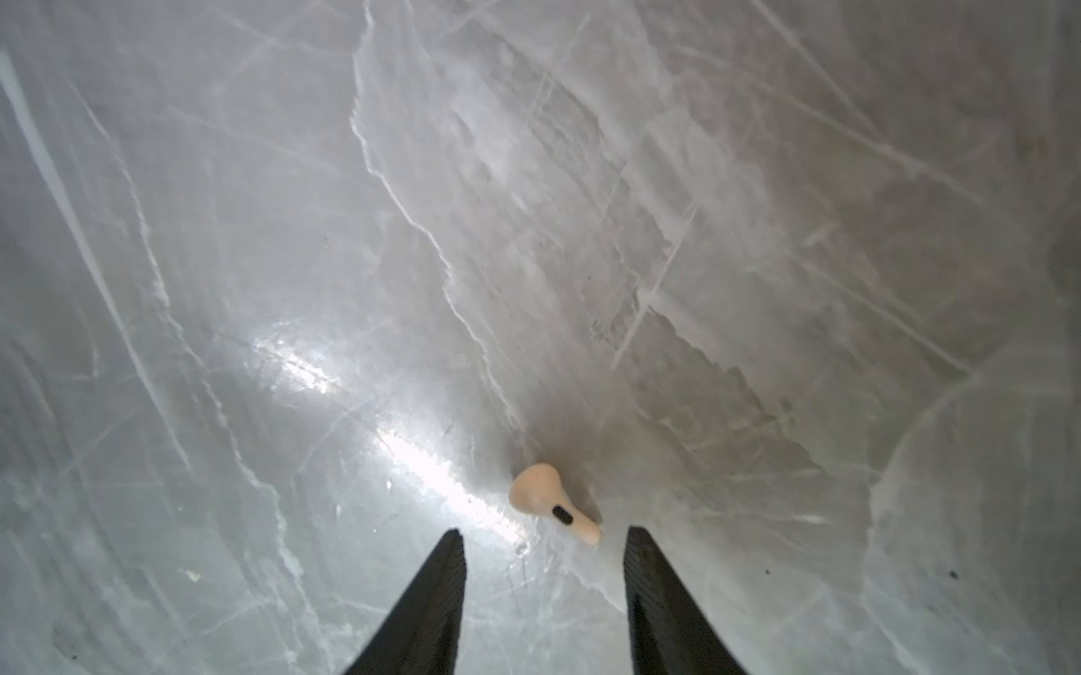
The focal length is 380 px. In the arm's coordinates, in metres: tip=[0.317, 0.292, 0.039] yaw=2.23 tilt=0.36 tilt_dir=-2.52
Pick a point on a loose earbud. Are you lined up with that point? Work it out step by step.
Loose earbud: at (550, 502)
Going straight down, the gripper lands at: (539, 502)
Error right in the picture: about 0.004 m
Error up in the picture: about 0.000 m
Picture right, in the arm's axes = (cos(yaw), sin(yaw)) = (cos(2.23), sin(2.23)) = (-0.612, 0.790)
Picture up, in the arm's axes = (-sin(yaw), cos(yaw)) = (-0.790, -0.612)
Move = error right * picture right + error up * picture up = 0.004 * (-0.612, 0.790) + 0.000 * (-0.790, -0.612) = (-0.002, 0.003) m
Goal = tip + move = (0.317, 0.292) + (-0.002, 0.003) = (0.315, 0.295) m
Length of the move = sqrt((-0.002)^2 + 0.003^2) = 0.004 m
Lined up (within 0.02 m)? 0.004 < 0.02, so yes
